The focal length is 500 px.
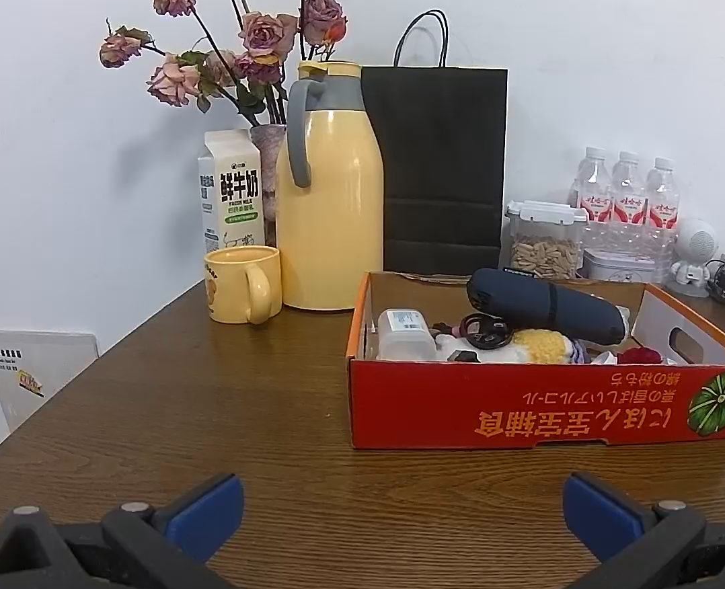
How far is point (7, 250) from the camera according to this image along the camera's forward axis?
3.169ft

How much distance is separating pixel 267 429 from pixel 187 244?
626 millimetres

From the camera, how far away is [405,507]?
0.29 metres

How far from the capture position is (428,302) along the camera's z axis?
541mm

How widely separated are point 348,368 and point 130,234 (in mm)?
762

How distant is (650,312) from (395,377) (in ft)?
1.15

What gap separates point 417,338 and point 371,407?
0.236 feet

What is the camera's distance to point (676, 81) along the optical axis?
2.283 ft

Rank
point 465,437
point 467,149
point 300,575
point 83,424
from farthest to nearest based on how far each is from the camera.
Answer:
point 467,149 → point 83,424 → point 465,437 → point 300,575

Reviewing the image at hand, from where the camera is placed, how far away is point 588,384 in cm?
31.4

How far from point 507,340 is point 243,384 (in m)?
0.24

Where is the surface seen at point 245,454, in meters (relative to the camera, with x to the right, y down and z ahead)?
(-0.086, 0.113, 0.340)

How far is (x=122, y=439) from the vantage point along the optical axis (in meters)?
0.36

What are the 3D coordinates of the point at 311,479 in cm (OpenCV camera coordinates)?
(-3.5, 12.0, 31.4)

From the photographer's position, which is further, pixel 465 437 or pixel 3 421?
pixel 3 421

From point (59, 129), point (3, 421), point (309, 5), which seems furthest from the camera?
point (3, 421)

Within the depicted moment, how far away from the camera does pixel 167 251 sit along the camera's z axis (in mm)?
916

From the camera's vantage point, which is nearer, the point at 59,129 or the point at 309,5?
the point at 309,5

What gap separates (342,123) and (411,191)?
0.579ft

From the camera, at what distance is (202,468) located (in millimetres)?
324

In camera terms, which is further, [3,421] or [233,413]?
[3,421]

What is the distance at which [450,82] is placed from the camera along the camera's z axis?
0.67 m

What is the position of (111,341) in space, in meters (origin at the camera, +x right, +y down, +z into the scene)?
(-0.545, 0.088, 0.993)
